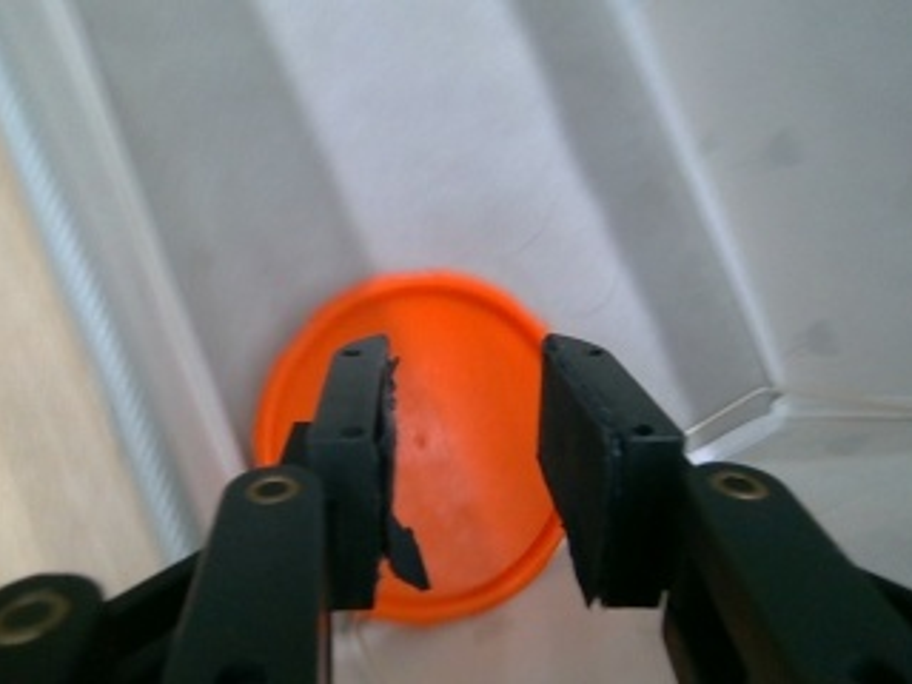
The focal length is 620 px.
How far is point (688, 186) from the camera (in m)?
0.322
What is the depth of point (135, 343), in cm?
26.6
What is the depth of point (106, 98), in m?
0.273
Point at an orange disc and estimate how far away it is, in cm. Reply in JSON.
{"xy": [471, 500], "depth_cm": 26.1}
